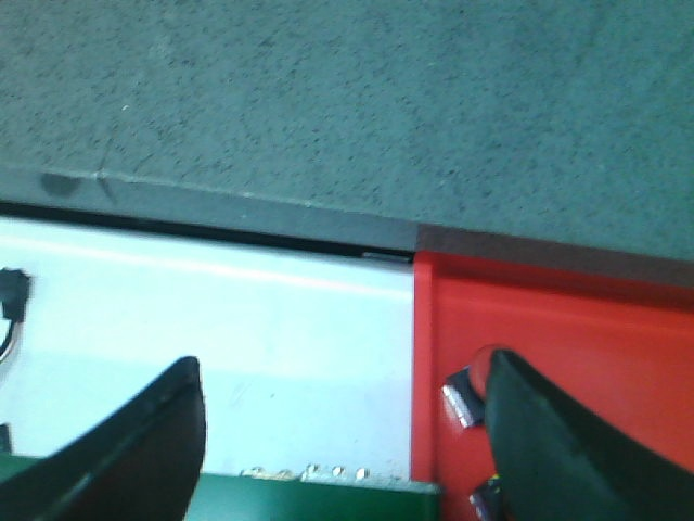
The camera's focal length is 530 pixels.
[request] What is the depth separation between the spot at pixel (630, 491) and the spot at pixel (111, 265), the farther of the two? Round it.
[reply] 35 centimeters.
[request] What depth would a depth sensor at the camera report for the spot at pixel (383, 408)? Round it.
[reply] 38 centimeters.
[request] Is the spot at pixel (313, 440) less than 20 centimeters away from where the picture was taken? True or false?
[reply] False.
